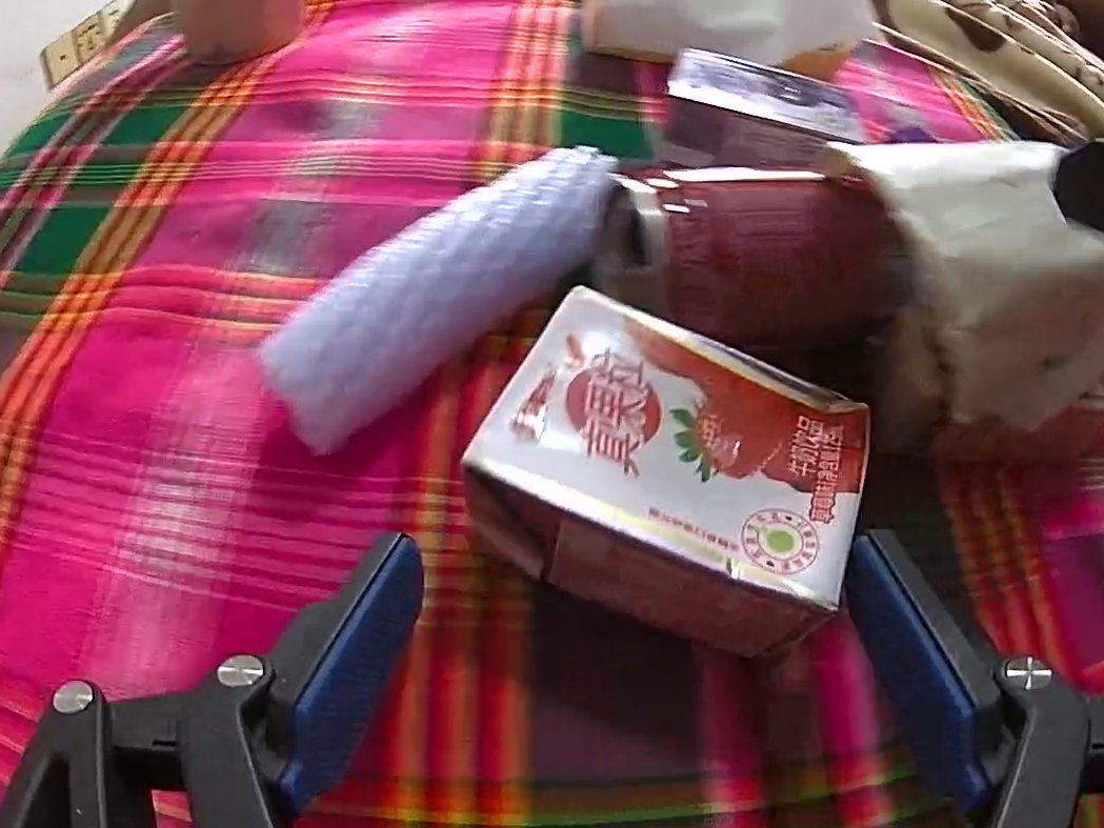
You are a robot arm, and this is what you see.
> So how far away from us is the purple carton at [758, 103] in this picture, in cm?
Maybe 21.1 cm.
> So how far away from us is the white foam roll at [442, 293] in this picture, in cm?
Maybe 14.5 cm.
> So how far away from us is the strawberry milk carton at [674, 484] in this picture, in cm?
Maybe 11.5 cm.
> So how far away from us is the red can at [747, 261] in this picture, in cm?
Maybe 14.6 cm.
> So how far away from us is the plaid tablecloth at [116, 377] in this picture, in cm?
Maybe 14.0 cm.
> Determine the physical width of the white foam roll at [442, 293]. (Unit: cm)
Around 3.2 cm, I'd say.
